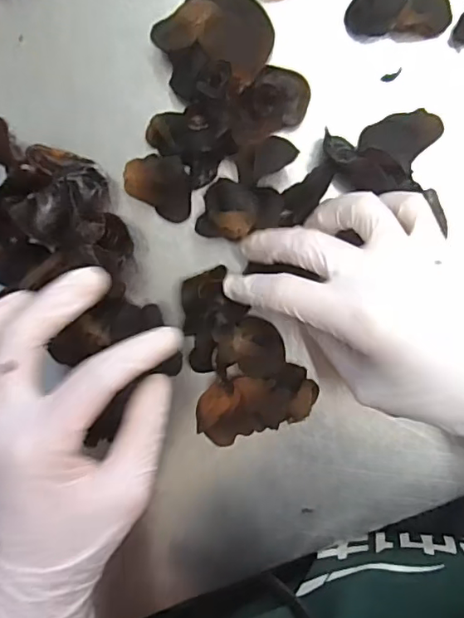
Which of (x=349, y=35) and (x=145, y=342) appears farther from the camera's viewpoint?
(x=349, y=35)

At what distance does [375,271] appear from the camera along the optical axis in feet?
0.80

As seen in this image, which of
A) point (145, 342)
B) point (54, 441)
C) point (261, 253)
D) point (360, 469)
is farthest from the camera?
point (360, 469)

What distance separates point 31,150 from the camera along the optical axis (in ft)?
0.98

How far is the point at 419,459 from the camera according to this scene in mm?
309

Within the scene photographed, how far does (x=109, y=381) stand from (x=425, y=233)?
0.16 metres

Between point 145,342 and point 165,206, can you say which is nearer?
point 145,342

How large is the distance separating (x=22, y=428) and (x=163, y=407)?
6.3 centimetres

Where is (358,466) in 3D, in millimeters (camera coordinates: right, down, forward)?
(75, 93, 314)

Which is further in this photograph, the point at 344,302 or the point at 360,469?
the point at 360,469

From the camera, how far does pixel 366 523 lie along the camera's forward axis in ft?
1.06

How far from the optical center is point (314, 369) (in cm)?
30.8

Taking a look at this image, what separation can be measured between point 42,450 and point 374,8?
0.27 m

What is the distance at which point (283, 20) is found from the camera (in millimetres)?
297

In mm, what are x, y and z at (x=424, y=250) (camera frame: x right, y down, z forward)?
(90, -27, 249)

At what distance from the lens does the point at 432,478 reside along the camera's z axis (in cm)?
31.1

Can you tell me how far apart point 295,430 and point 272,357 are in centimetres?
4.6

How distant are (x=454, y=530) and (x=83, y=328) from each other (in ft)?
0.86

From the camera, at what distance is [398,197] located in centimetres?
25.4

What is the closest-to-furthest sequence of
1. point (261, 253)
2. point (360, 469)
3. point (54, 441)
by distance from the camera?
point (54, 441)
point (261, 253)
point (360, 469)

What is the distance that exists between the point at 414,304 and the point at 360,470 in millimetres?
122

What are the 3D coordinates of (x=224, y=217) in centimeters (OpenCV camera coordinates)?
(-0.3, -4.6, 27.3)

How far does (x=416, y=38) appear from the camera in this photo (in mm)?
291
